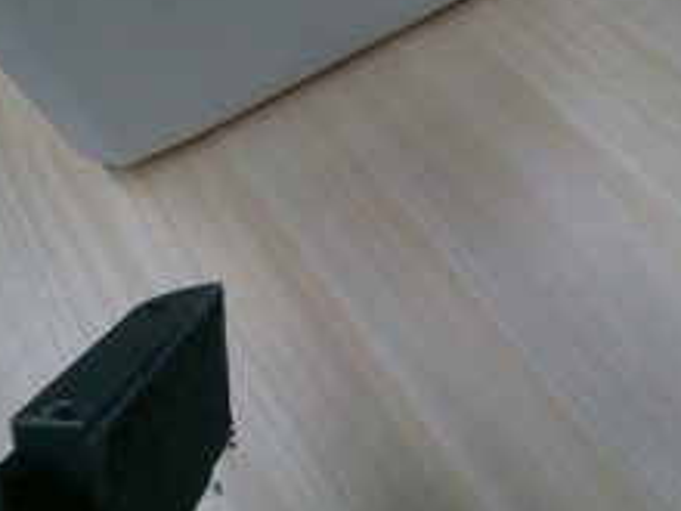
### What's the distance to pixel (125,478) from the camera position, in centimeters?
7.1 cm.

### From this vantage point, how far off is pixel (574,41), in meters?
0.191 m.

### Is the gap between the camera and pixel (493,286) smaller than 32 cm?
Yes.

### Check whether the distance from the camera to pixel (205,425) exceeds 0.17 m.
No.

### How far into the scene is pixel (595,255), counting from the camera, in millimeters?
161 mm.

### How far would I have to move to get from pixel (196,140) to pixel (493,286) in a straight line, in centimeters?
9.1 cm.

